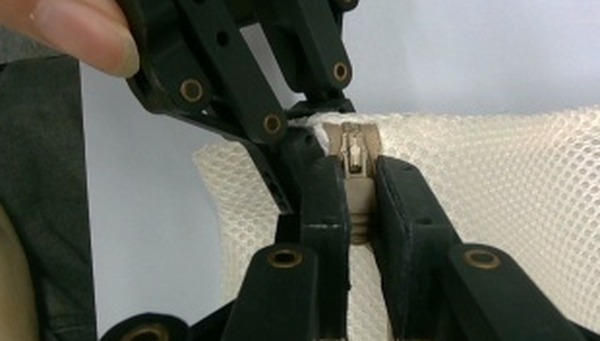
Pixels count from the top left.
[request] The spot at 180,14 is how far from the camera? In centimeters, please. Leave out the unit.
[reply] 9.8
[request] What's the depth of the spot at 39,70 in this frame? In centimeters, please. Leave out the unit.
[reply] 28.1
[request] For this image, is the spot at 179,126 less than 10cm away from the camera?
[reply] Nope
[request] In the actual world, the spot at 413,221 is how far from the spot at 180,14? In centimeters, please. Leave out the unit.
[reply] 7.0
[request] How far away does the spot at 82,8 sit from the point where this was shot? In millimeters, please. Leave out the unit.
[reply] 91
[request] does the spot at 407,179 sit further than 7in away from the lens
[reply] Nope
